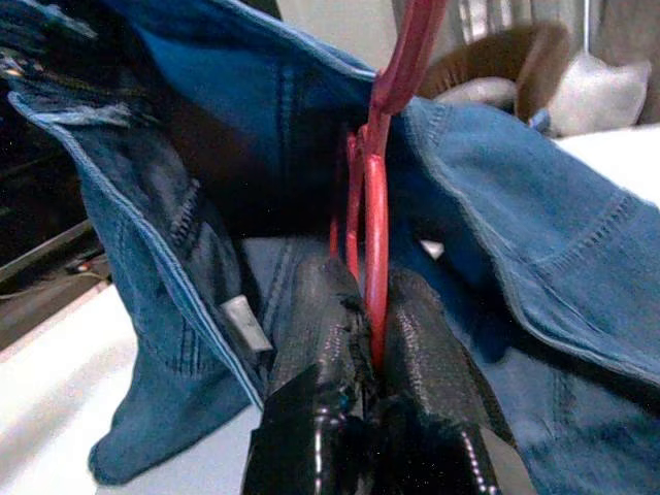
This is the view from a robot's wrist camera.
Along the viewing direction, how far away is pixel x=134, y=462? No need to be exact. 293 mm
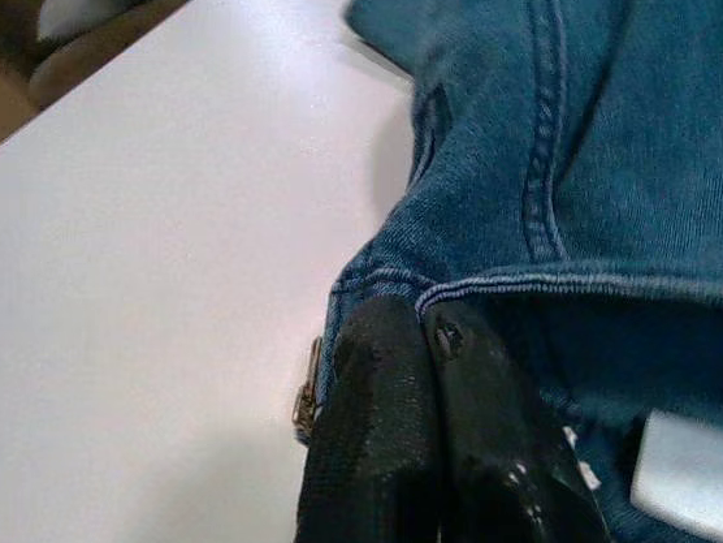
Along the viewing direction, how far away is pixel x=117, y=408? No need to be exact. 219 mm
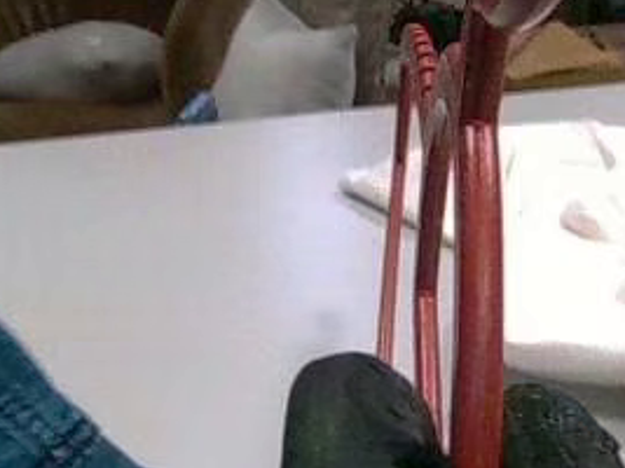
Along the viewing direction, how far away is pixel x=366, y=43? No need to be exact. 1319 mm
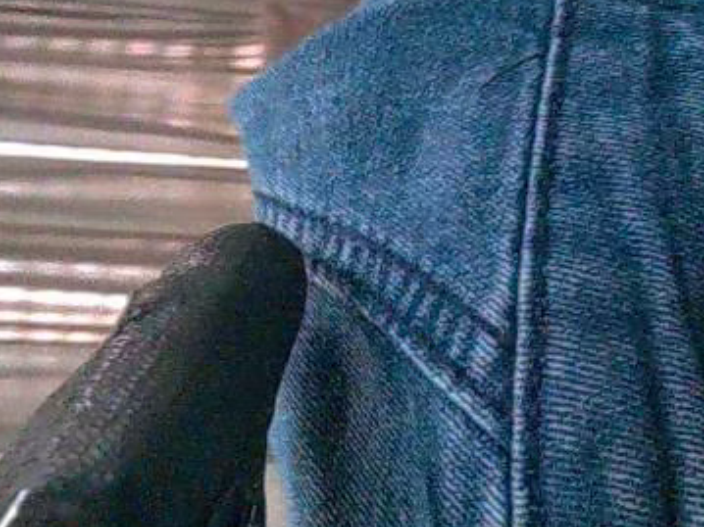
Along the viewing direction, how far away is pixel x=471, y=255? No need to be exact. 100 mm
